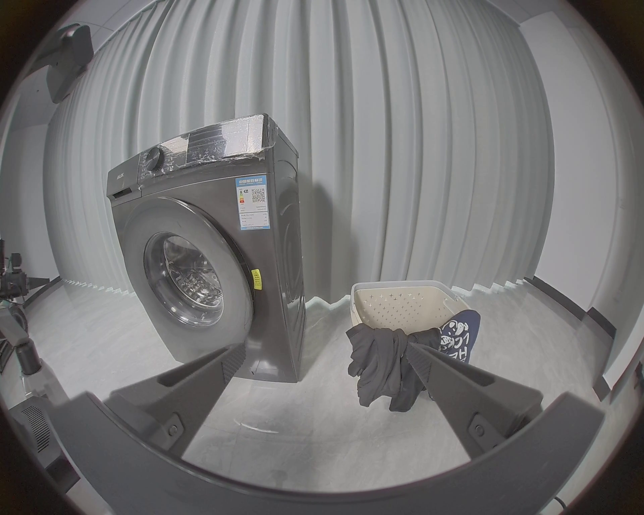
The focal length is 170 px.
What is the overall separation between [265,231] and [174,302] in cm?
44.1

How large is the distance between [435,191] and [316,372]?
107.2cm

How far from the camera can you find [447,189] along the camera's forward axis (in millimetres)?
826

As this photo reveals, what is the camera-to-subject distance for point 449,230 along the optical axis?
3.052 feet

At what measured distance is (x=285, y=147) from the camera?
1.390ft

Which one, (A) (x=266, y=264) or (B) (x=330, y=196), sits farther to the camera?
(B) (x=330, y=196)

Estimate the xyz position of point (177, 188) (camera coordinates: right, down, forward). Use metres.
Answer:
(-0.329, -0.157, 0.312)

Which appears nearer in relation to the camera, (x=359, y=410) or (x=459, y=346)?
(x=459, y=346)

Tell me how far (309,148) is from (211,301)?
2.606 ft

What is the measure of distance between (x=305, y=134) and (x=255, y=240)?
0.683 meters

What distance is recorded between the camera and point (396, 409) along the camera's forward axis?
1.387 ft

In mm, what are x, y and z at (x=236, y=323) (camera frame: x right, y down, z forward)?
(-216, 167, 401)

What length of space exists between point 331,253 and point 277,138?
0.646 m

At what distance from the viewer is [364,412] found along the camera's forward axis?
464 millimetres

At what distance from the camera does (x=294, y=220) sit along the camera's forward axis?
59.1 centimetres

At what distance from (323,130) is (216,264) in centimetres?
76.8

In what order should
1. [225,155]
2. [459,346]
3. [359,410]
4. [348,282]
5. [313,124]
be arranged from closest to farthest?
[225,155]
[459,346]
[359,410]
[313,124]
[348,282]

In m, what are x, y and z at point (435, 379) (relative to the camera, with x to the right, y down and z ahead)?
(0.059, 0.063, 0.069)

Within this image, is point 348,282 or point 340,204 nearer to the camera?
point 340,204

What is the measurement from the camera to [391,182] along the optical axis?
0.857 meters

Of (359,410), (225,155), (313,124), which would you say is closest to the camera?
(225,155)

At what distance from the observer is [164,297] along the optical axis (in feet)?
1.445

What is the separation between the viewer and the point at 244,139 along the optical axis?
0.280m
